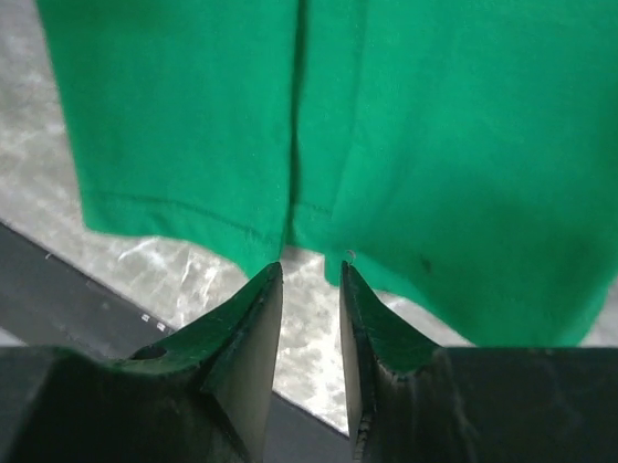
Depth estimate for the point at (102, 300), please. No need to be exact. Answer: About 28 cm
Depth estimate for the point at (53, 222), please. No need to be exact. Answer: About 26 cm
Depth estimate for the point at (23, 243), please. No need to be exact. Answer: About 28 cm
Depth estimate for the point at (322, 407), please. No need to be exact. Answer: About 25 cm
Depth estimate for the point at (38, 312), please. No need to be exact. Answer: About 31 cm
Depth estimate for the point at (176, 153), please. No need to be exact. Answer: About 18 cm
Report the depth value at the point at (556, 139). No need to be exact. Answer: About 13 cm
